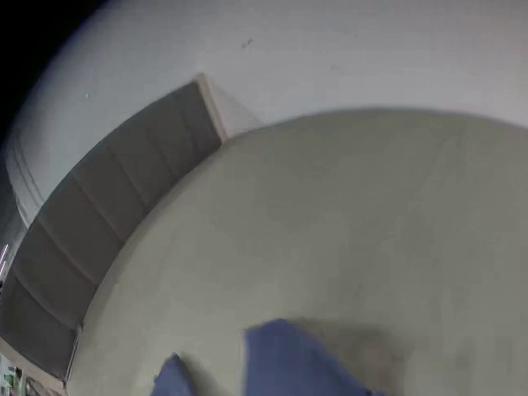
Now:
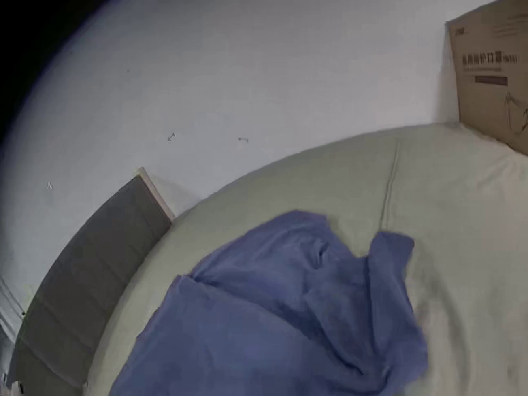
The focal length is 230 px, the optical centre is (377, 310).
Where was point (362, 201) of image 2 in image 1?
[525, 254]
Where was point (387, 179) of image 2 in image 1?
out of view
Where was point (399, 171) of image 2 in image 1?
out of view
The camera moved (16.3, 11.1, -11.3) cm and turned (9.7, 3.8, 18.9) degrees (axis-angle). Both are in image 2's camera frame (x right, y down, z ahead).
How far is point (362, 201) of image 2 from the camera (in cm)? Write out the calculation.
In image 1: (525, 254)
Lens distortion: too large to triangulate
Depth by eye ~ 37.2 cm
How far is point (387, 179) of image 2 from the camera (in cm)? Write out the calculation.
In image 1: out of view, so can't triangulate
Depth by eye ~ 41.2 cm
